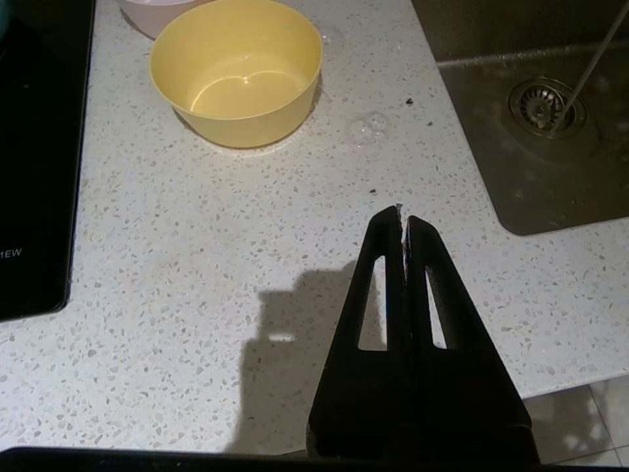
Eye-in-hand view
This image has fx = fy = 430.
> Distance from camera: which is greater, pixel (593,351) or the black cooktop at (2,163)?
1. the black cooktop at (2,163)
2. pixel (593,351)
1
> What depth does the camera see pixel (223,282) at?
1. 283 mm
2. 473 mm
1
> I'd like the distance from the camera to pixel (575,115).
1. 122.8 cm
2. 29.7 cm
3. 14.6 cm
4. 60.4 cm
4
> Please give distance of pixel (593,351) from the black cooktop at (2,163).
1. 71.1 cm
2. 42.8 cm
2
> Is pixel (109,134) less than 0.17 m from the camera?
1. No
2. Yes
1
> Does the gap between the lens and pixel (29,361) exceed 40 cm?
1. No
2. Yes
1
